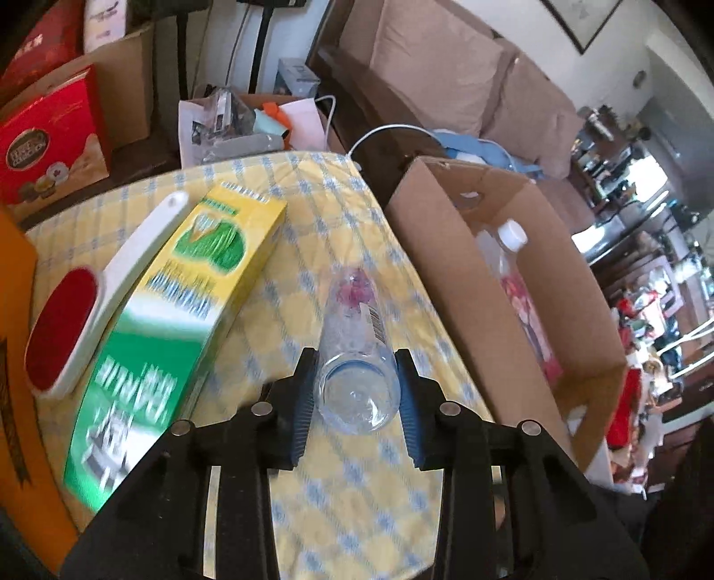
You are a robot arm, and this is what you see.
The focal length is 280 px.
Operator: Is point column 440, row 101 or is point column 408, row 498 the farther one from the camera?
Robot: point column 440, row 101
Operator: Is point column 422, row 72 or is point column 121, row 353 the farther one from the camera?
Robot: point column 422, row 72
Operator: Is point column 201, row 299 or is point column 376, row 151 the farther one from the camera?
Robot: point column 376, row 151
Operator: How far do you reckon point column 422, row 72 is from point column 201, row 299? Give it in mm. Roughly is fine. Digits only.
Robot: 823
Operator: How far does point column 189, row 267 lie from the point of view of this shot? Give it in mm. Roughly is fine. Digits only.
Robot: 136
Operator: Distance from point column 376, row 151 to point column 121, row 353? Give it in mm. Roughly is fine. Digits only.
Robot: 465
